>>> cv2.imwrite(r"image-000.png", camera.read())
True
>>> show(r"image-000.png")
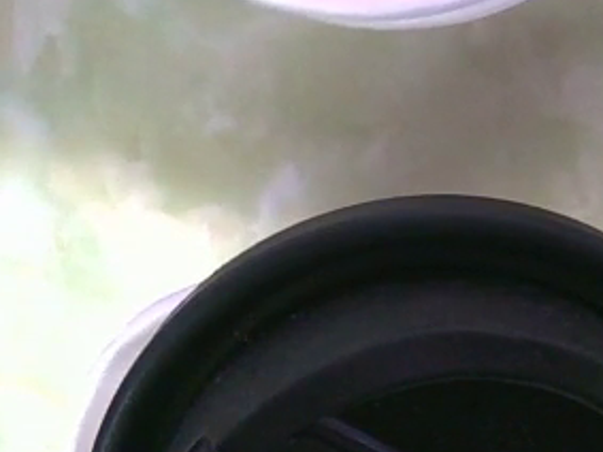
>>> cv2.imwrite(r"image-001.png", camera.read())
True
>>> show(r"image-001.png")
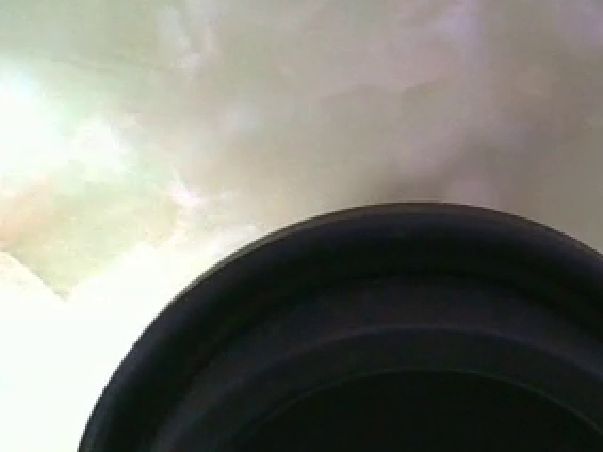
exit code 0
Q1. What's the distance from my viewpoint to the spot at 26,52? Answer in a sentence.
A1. In this image, the depth of the spot at 26,52 is roughly 8.3in.

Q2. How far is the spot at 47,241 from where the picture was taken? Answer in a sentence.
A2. From where the picture was taken, the spot at 47,241 is about 8.6in away.

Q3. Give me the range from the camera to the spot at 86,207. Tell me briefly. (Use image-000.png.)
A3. The spot at 86,207 appears at a camera distance of 10.3in.

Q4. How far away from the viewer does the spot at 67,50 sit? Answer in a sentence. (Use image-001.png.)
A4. The distance between the lens and the spot at 67,50 is 8.3in.

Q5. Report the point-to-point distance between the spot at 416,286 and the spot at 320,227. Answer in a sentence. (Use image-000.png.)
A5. The segment joining the spot at 416,286 and the spot at 320,227 has a length of 0.5in.

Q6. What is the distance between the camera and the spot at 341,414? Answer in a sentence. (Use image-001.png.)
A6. The distance between the lens and the spot at 341,414 is 3.5in.

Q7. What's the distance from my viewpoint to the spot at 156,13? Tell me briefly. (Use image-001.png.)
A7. The scene depth at the spot at 156,13 is 8.1in.

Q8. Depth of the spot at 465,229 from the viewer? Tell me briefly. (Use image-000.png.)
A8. From the lens, the spot at 465,229 is about 3.5in away.

